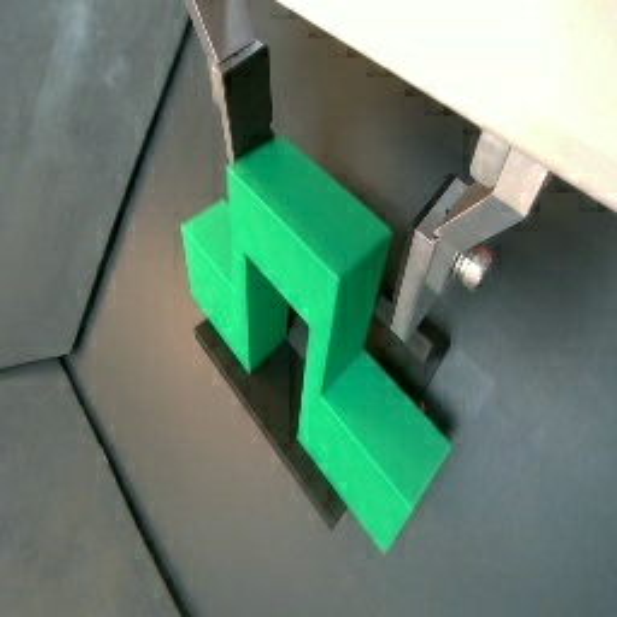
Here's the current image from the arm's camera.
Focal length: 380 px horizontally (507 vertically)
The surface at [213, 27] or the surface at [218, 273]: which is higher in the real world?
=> surface at [213, 27]
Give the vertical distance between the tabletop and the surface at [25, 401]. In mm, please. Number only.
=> 32
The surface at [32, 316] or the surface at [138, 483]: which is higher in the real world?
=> surface at [32, 316]
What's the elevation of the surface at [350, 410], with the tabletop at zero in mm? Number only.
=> 54
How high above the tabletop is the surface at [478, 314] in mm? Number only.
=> 0
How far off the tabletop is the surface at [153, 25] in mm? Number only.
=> 22
